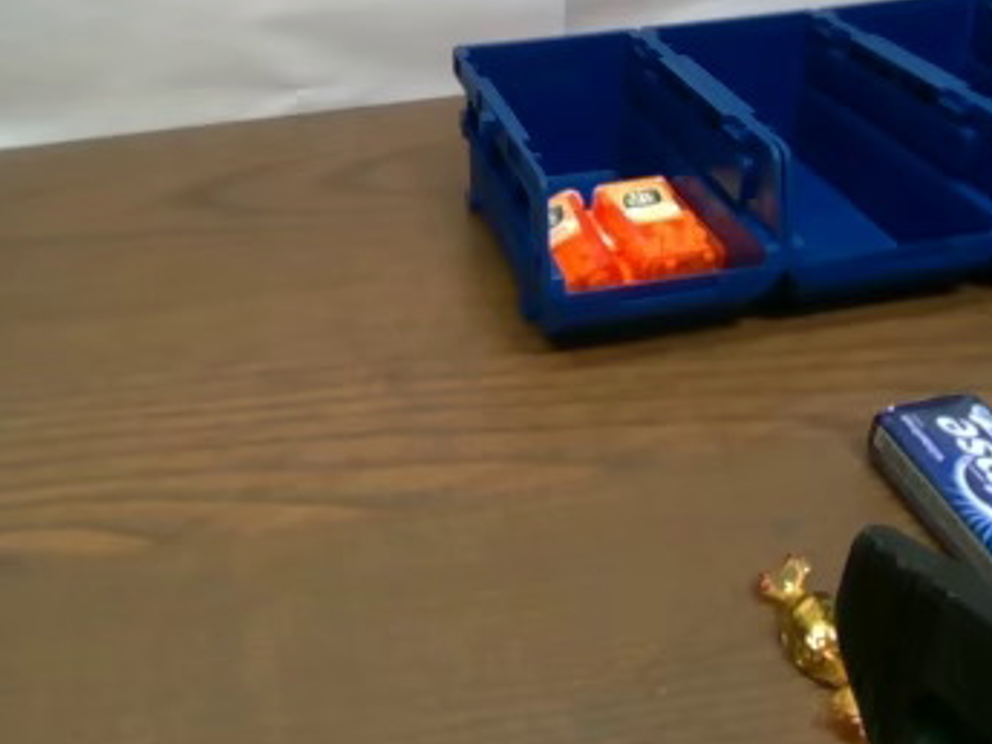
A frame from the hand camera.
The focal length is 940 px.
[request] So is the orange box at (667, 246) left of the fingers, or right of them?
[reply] Right.
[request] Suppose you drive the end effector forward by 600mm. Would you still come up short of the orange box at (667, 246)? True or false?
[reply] false
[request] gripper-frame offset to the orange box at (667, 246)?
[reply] Right 108mm, down 108mm, forward 291mm.
